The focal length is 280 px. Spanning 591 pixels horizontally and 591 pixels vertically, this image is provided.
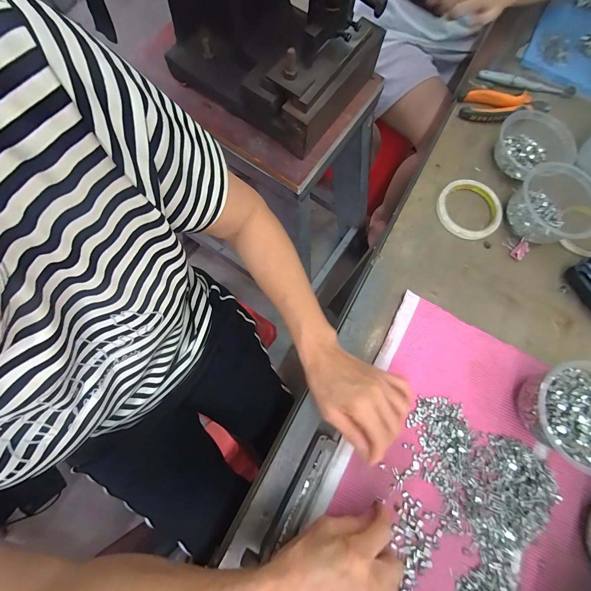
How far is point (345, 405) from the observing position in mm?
294

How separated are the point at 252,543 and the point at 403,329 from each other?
1.009ft

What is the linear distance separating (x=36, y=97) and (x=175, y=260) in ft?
0.479

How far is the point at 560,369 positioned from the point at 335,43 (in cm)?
52.3

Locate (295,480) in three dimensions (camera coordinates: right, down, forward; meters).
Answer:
(0.000, 0.209, 0.322)

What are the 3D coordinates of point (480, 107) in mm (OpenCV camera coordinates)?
(317, -322, 487)

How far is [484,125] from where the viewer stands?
48.2cm

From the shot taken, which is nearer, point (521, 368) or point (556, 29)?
point (521, 368)

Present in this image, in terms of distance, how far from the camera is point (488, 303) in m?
0.407

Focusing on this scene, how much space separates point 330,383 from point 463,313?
9.23 inches

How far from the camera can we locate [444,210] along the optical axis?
0.435 metres

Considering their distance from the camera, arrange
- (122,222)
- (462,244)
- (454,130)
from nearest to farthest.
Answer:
(122,222)
(462,244)
(454,130)

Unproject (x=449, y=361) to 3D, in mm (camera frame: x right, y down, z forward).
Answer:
(203, 87, 375)

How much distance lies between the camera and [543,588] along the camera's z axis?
314 millimetres

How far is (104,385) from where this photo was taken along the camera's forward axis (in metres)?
0.280

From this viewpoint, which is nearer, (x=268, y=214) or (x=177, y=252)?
(x=177, y=252)

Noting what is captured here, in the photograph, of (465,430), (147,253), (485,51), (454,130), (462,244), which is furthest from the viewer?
(485,51)

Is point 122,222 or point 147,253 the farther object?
point 147,253

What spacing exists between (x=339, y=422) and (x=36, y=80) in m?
0.347

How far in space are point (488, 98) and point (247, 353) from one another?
0.629m

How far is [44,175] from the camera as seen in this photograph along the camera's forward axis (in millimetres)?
163

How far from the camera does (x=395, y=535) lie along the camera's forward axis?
1.053 feet

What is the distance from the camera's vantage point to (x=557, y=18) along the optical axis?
52.2 cm
